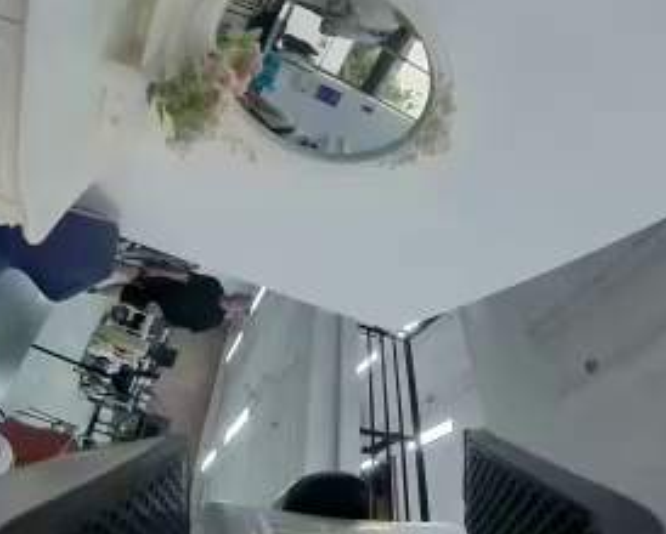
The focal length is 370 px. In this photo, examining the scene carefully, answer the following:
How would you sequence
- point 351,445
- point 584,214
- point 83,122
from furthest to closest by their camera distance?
point 351,445
point 584,214
point 83,122

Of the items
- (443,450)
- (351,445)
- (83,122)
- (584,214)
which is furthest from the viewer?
(443,450)

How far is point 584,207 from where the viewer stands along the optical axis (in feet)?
3.835

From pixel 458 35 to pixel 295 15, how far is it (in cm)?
41.5

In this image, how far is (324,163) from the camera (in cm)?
105.0

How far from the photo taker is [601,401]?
3.742 meters

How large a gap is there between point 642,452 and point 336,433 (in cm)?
340.7

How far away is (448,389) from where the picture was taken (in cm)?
449.6

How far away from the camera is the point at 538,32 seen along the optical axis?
79.7cm

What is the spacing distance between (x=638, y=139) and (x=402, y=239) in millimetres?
879

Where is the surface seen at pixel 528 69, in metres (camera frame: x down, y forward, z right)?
(-0.538, 0.862, 0.534)

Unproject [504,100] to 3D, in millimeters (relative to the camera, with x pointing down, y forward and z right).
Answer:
(-465, 924, 480)

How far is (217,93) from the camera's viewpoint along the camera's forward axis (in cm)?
75.6

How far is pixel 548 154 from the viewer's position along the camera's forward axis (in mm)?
1030

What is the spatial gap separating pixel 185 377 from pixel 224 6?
610.9 centimetres

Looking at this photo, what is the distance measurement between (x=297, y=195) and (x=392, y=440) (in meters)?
3.558

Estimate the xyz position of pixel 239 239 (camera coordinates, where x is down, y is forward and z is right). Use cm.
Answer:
(-9.8, 124.9, -32.5)

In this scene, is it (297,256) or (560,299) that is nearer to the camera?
(297,256)

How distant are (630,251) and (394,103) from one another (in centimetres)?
461.4

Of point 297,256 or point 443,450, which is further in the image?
point 443,450

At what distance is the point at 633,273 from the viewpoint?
12.528 ft

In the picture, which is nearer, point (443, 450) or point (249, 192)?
point (249, 192)

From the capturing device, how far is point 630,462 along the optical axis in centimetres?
317.4
